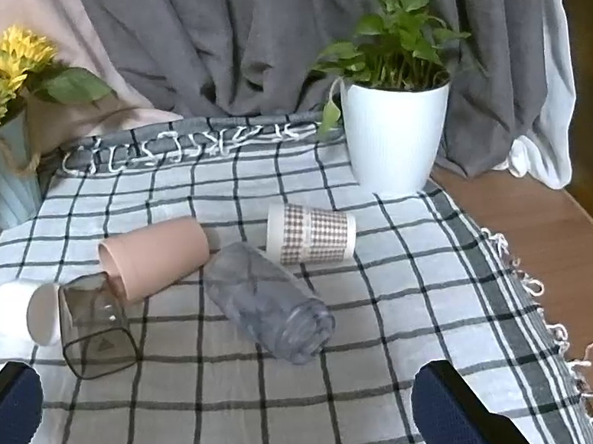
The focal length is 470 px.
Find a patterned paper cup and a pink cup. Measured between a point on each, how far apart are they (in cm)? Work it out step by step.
Patterned paper cup: at (302, 233), depth ≈ 48.1 cm
Pink cup: at (153, 257), depth ≈ 47.8 cm
Gap across the image ≈ 15.5 cm
Depth gap = 48.1 − 47.8 = 0.3 cm
Straight-line distance = √(gap across the image² + depth gap²) = √(15.5² + 0.3²) = 15.5 cm
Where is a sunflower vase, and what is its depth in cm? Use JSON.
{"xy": [0, 181], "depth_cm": 60.6}
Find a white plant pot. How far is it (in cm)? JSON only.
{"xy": [392, 129], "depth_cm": 52.6}
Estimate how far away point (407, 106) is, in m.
0.500
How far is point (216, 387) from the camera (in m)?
0.407
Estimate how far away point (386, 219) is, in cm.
55.8
